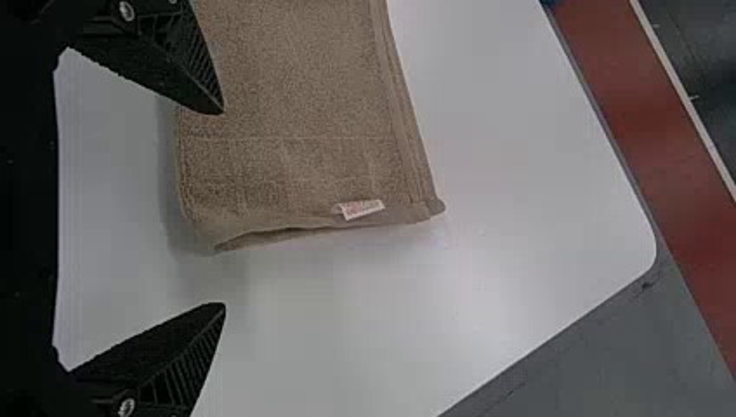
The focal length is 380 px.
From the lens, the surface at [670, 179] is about 201.3cm away.
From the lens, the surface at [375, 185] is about 26.8cm away.
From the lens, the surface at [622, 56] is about 215.2cm away.
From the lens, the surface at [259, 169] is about 23.7cm away.
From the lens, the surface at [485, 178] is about 32.3cm away.
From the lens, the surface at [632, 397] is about 145.8cm away.
